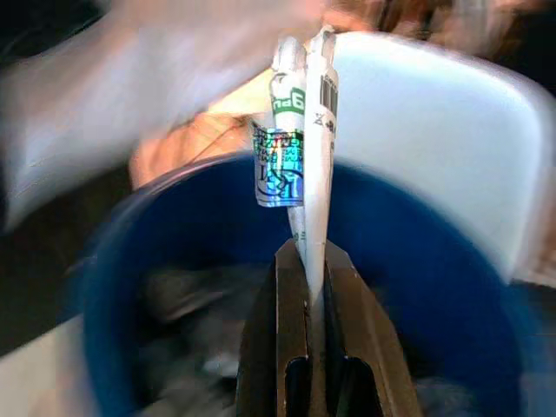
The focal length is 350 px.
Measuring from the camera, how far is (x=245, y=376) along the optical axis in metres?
0.063

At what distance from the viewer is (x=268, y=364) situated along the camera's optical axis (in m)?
0.063

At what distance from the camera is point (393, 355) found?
0.066 m

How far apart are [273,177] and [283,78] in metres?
0.030

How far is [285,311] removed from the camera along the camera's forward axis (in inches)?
2.82

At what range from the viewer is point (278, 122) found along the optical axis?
0.322 feet

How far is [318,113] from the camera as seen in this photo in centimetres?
9.7

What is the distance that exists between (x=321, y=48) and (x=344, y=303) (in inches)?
3.05

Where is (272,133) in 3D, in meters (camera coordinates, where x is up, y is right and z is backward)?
(0.019, -0.002, -0.097)

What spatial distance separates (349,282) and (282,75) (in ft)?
0.201

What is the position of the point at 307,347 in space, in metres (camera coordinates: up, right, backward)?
(-0.027, 0.006, -0.067)

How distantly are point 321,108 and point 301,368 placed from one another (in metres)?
0.066

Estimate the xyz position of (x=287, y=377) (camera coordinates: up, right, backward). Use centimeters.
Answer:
(-3.0, 0.2, -6.1)

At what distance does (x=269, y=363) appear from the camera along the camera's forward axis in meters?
0.063

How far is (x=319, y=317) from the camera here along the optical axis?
0.252 ft

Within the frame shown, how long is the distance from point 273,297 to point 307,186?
2.9 centimetres

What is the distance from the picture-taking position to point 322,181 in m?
0.090
